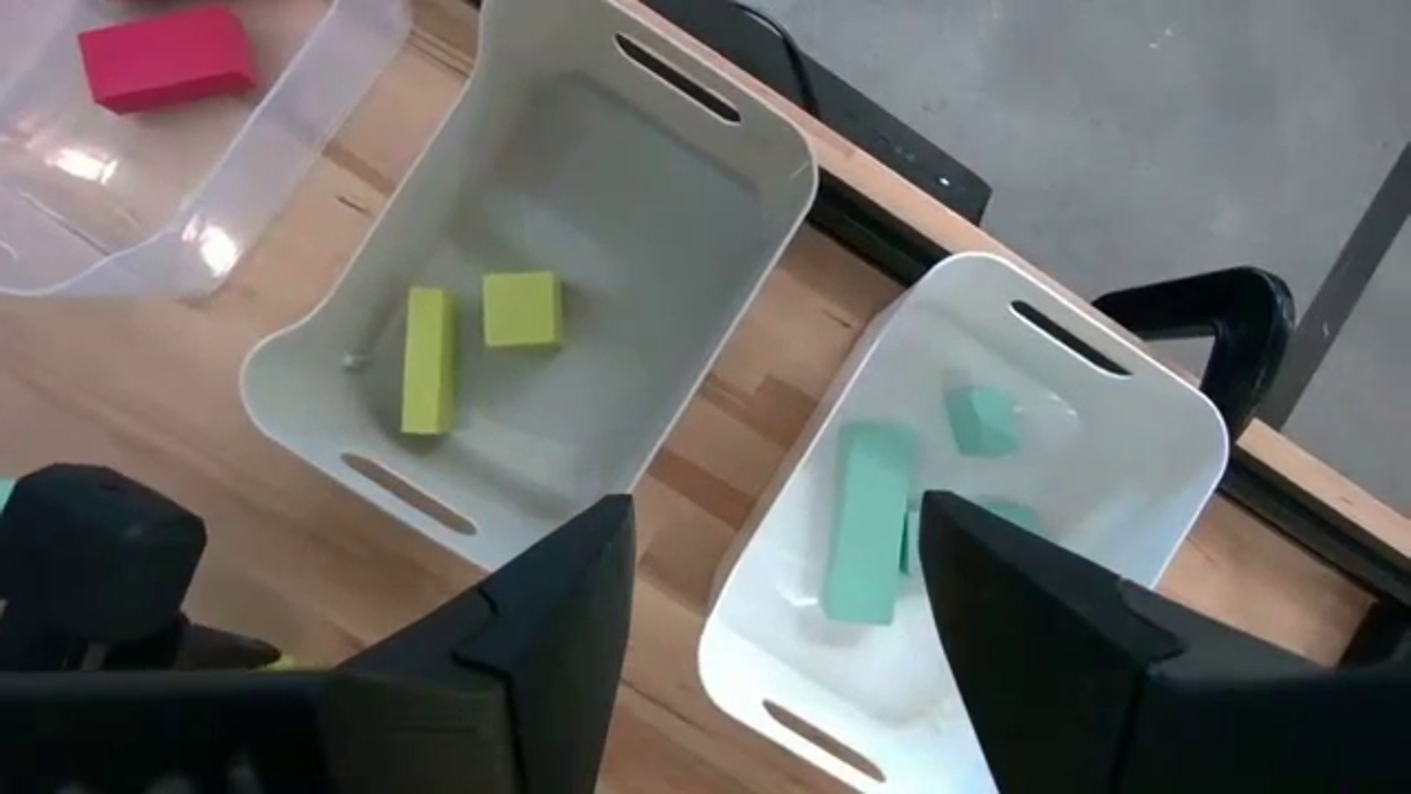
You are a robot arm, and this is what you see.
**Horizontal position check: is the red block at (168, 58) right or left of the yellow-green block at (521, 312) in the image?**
left

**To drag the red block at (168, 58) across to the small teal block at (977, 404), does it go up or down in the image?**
down

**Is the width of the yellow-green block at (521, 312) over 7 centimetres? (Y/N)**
N

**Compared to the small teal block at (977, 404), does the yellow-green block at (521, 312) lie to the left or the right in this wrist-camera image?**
left

